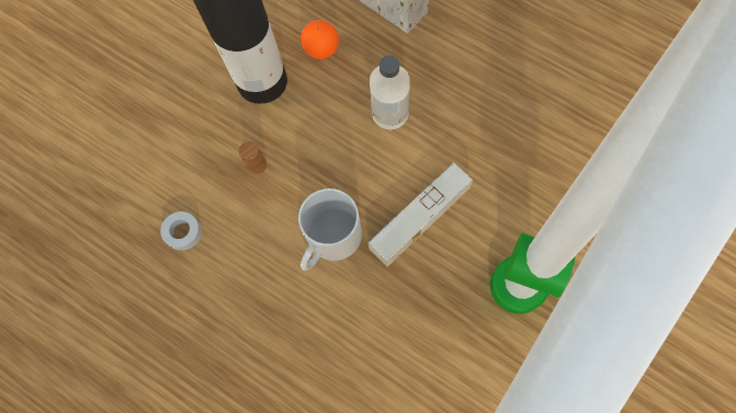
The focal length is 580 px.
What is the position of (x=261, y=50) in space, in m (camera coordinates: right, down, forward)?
(-0.159, -0.233, 0.896)

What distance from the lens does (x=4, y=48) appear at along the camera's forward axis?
1080 millimetres

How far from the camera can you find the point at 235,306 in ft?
2.983

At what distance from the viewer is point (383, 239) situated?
0.893 meters

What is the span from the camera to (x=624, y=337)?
0.830 feet

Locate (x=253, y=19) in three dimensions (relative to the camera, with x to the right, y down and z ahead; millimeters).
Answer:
(-158, -260, 833)

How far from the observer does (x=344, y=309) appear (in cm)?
89.9

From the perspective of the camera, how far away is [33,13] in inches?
43.40

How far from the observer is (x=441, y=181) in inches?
36.22

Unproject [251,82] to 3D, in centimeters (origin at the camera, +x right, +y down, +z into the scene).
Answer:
(-18.6, -19.8, 95.8)

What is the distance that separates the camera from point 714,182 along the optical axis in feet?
0.781

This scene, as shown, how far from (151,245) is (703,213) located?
0.860m

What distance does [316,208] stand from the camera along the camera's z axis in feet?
3.015

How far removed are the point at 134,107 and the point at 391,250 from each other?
515mm
